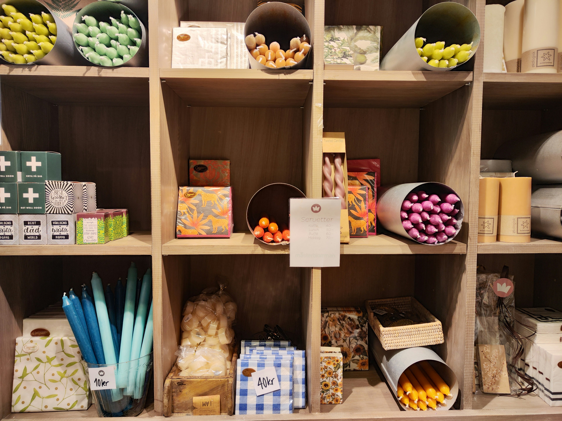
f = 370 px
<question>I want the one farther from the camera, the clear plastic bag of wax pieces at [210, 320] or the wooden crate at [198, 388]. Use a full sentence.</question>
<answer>Given the clear plastic bag of wax pieces at [210, 320] and the wooden crate at [198, 388], the farther one from the lens is the clear plastic bag of wax pieces.</answer>
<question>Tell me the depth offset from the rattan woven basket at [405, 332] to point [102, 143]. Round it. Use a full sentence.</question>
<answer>The range offset of point [102, 143] beyond the rattan woven basket at [405, 332] is 15 centimeters.</answer>
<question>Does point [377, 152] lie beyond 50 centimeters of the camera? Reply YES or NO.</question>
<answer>YES</answer>
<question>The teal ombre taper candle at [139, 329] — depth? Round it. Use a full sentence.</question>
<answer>The teal ombre taper candle at [139, 329] sits 78 centimeters from the camera.</answer>
